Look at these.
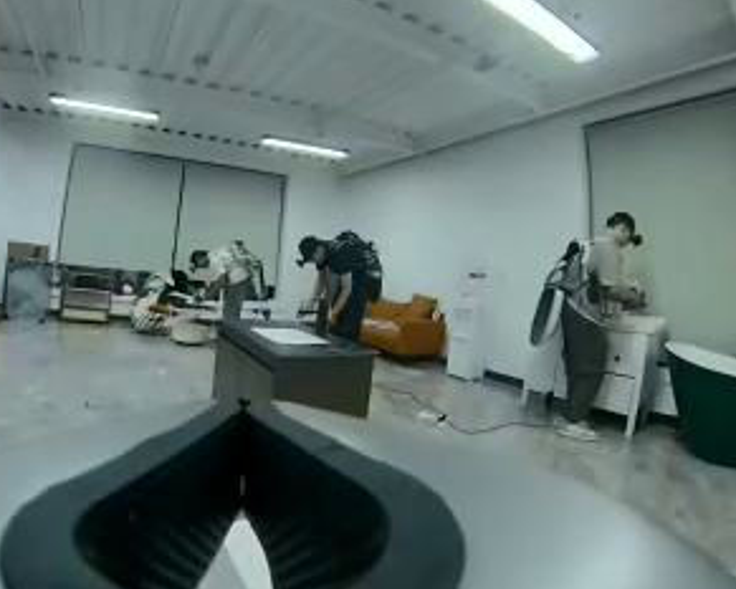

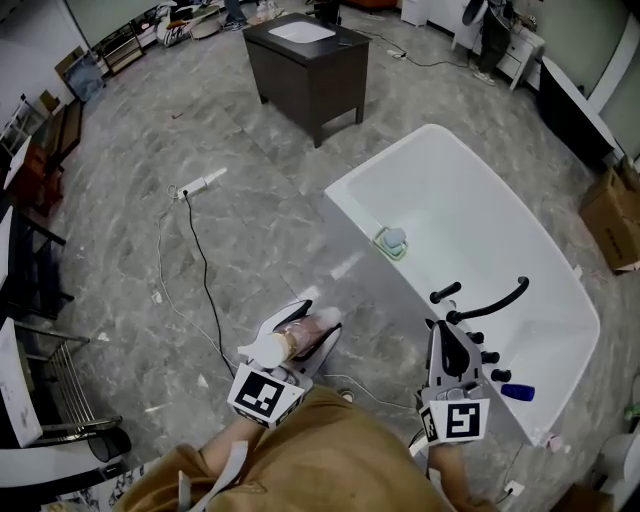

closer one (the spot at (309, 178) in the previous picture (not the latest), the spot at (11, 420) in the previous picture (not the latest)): The spot at (11, 420) in the previous picture (not the latest)
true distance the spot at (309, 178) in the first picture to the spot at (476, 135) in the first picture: 2.69 meters
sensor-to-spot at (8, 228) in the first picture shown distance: 3.46 meters
